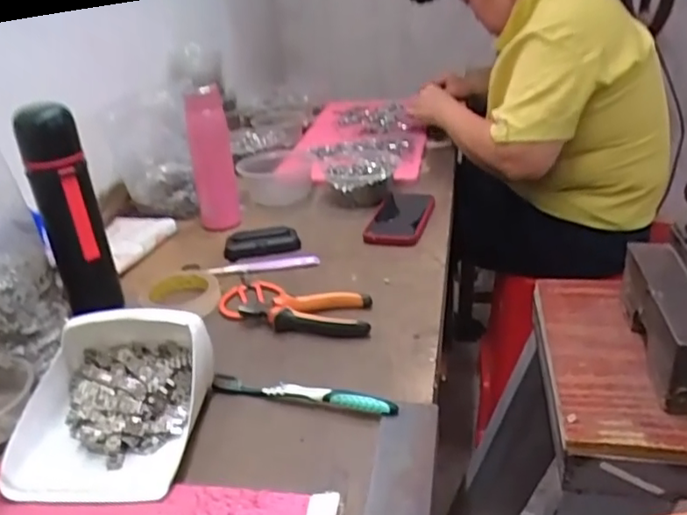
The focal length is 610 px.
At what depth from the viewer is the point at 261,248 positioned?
888mm

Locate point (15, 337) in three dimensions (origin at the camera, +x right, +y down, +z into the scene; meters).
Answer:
(-0.335, 0.082, 0.612)

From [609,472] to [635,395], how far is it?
0.09 meters

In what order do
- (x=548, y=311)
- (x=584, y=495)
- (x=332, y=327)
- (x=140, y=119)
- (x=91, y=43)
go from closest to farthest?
(x=584, y=495) < (x=332, y=327) < (x=548, y=311) < (x=140, y=119) < (x=91, y=43)

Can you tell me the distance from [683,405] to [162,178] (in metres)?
0.78

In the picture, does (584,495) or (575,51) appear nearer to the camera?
(584,495)

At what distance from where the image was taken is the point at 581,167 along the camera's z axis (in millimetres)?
1122

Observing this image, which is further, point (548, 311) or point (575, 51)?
point (575, 51)

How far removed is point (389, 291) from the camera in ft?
2.47

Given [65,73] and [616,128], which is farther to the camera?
[65,73]

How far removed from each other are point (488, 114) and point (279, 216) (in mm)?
426

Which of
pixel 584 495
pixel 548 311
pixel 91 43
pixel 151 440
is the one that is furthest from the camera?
pixel 91 43

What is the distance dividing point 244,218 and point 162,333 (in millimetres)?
475

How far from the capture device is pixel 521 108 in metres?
1.08

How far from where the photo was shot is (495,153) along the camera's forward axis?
42.99 inches

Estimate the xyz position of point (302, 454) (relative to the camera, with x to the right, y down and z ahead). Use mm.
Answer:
(-36, 171, 532)

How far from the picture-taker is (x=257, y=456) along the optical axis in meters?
0.53

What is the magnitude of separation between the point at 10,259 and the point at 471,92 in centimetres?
119.6

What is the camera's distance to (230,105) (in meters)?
1.52

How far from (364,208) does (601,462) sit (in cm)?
53.9

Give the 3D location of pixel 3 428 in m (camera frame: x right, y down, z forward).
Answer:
(-0.316, 0.160, 0.558)

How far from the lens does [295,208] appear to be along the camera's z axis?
100.8 cm

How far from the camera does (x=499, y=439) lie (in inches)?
36.46
